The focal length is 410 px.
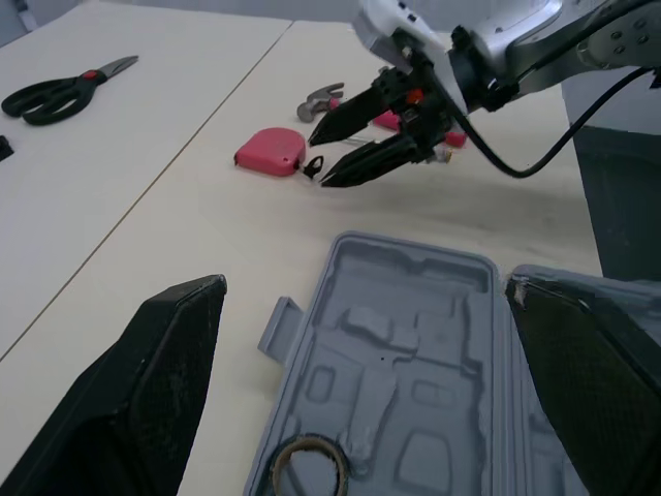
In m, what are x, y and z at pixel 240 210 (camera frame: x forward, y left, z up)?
(0.359, 0.083, 0.036)

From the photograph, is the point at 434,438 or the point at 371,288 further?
the point at 371,288

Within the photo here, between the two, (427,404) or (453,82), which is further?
(453,82)

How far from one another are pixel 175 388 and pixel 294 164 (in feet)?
1.106

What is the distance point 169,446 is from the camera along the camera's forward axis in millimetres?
67

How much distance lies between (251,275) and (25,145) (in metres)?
0.319

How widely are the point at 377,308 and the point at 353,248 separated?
5.1 cm

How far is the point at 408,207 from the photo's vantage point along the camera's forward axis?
1.181 feet

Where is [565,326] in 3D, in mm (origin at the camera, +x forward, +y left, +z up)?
(78, -44, -14)

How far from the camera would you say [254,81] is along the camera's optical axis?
0.520m

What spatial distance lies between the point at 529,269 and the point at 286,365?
0.179 m

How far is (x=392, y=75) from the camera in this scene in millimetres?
291

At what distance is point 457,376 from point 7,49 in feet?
2.448

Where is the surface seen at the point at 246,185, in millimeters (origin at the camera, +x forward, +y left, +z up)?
(382, 83, 61)

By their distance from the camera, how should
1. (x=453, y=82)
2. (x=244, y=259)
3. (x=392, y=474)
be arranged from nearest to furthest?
(x=392, y=474), (x=453, y=82), (x=244, y=259)

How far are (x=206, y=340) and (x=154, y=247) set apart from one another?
272 mm

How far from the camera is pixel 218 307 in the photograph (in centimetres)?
9.6

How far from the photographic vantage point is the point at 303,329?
0.826 feet

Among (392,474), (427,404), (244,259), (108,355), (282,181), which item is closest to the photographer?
(108,355)

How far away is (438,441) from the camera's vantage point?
221 mm

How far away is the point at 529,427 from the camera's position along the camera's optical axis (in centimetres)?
22.1

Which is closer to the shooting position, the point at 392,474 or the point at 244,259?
the point at 392,474

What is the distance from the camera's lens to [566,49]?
26.0cm
